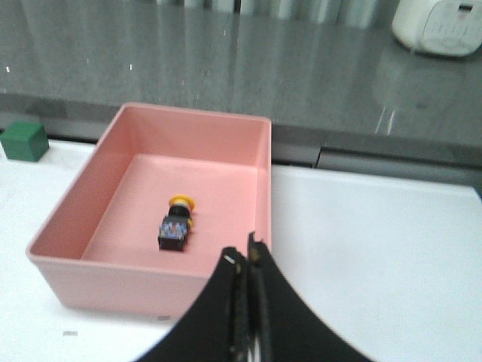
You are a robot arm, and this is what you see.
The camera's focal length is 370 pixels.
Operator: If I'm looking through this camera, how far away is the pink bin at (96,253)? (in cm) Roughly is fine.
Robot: Around 49 centimeters.
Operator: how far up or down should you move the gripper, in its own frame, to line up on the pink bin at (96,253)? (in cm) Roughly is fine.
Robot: It's 20 centimeters down in the gripper's frame.
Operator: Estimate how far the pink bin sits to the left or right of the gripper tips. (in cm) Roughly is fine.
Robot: From here, 19 centimeters to the left.
